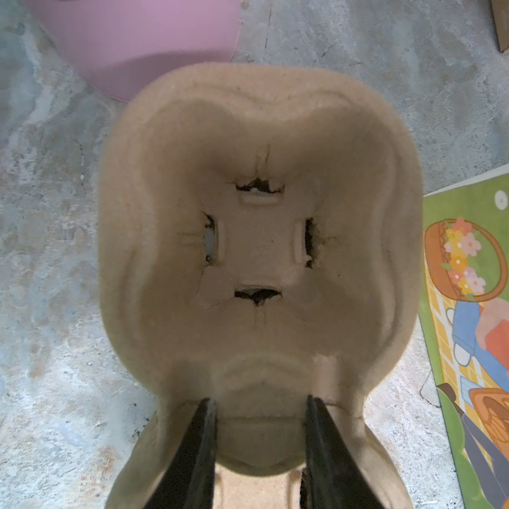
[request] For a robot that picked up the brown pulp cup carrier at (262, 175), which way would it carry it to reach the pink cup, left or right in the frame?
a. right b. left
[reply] b. left
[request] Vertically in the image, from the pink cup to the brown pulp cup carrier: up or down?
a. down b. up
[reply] a. down
